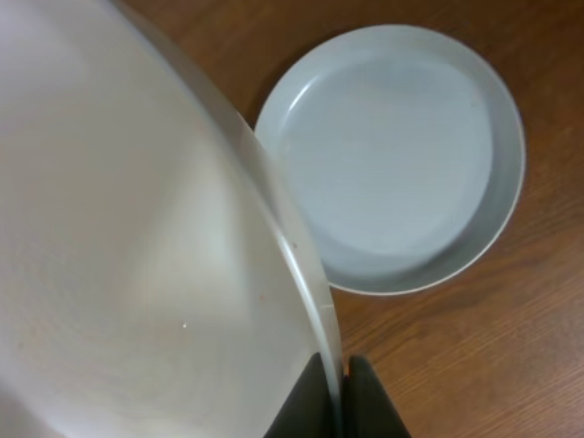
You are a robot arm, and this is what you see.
In the actual world, the spot at pixel (473, 379) is how far from the pale blue-grey plate at (389, 159)? No need to be exact. Tell me briefly.
Approximately 0.16 m.
Distance of the pale blue-grey plate at (389, 159) from the lens? No need to be exact. Tell me briefly.
I'd say 0.31 m.
Can you tell how far the spot at pixel (385, 19) is from the camera? No need to be exact. Tell me briefly.
That's 0.33 m.
From where the camera is, is the spot at pixel (182, 11) the more distant one compared to the spot at pixel (262, 110)? Answer yes or no.
Yes
How far back from the lens is the spot at pixel (496, 168)? No need to be exact. Tell me briefly.
Looks like 0.28 m.
how about the spot at pixel (384, 261), is it farther than 0.5 m from the camera
Answer yes or no.
No
depth of the spot at pixel (473, 379)
No need to be exact. Tell me briefly.
The camera is 0.28 m from the spot at pixel (473, 379).
